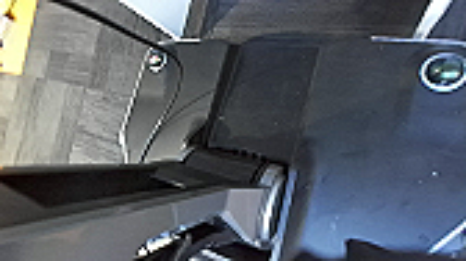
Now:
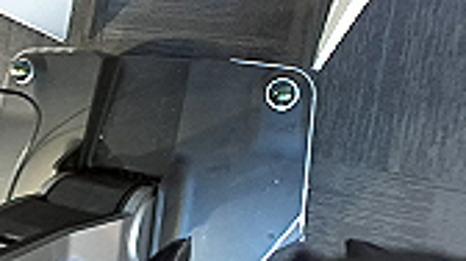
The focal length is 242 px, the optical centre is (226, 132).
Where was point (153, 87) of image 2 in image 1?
[275, 72]
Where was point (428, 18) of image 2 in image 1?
out of view
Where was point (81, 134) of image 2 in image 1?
[206, 114]
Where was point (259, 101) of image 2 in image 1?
[410, 81]
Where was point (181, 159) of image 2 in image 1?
[309, 143]
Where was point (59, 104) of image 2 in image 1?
[187, 87]
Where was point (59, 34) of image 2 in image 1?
[178, 34]
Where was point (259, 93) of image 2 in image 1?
[411, 71]
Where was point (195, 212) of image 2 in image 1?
[325, 200]
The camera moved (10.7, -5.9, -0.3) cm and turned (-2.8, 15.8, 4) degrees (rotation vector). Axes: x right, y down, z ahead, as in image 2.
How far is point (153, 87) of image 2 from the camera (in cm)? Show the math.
Match in image 1: (275, 72)
Lens distortion: small
With the camera's turn undone = (275, 72) rotated by (2.8, -15.8, -4) degrees = (203, 59)
Parallax in x = 203 − 153 = 50 px
Pixels from centre = 203 − 226 = -23 px
Depth = (focal length × move right − pixels from centre × move ahead) ÷ parallax = (242 × 10.7 − (-23) × (-0.3)) ÷ 50 = (2589.4 − 6.9) ÷ 50 = 2582.5 ÷ 50 = 51.6 cm
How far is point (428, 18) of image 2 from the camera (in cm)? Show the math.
Match in image 1: out of view, so can't triangulate
Depth ≈ 62.1 cm
